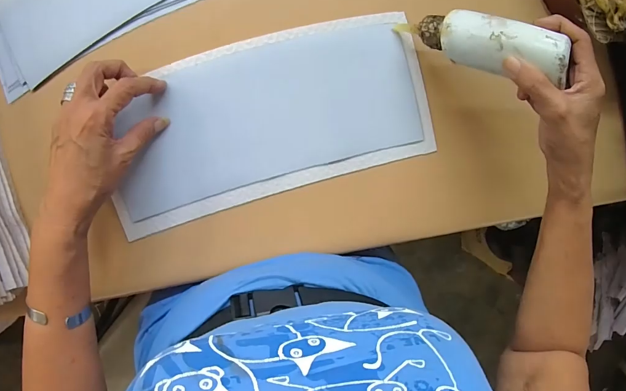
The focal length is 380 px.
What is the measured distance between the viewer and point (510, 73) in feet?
0.746

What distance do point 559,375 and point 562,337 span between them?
4.0cm

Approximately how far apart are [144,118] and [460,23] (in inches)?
9.82

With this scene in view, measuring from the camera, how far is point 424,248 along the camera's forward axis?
1.230 metres

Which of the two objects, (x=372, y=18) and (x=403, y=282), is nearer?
(x=372, y=18)

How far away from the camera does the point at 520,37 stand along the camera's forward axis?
21.6 cm

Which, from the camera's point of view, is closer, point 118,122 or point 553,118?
point 553,118

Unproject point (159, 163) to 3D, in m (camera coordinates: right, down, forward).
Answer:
(-0.124, -0.030, 0.291)

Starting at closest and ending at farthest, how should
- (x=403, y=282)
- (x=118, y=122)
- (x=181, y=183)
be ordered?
(x=118, y=122) < (x=181, y=183) < (x=403, y=282)

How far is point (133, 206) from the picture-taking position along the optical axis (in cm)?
29.4

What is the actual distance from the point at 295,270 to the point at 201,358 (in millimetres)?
117

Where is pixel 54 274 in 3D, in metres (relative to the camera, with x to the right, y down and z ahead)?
(-0.176, 0.047, 0.210)

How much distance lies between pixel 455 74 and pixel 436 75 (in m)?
0.020

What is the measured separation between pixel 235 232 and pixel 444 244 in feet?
3.412

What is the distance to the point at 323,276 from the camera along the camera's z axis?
0.964ft

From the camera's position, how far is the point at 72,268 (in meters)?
0.220

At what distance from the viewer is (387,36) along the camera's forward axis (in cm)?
30.2

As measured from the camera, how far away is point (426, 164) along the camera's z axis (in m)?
0.335

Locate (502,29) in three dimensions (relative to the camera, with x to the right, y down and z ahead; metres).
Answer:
(0.133, -0.124, 0.224)

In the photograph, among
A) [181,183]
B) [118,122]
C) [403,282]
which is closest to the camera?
[118,122]

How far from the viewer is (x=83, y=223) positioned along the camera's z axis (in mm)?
225

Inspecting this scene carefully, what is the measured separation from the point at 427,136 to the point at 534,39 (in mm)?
140
